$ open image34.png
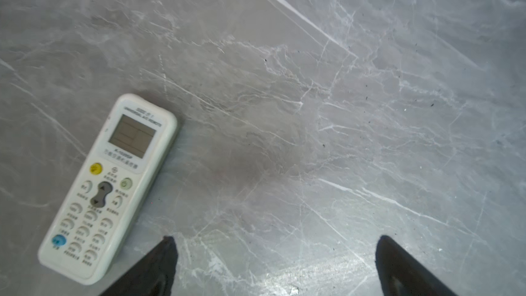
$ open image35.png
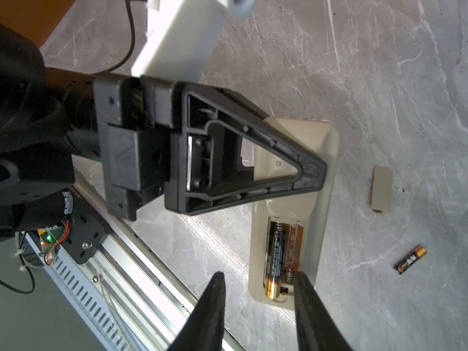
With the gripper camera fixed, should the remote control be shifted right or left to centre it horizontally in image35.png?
Left

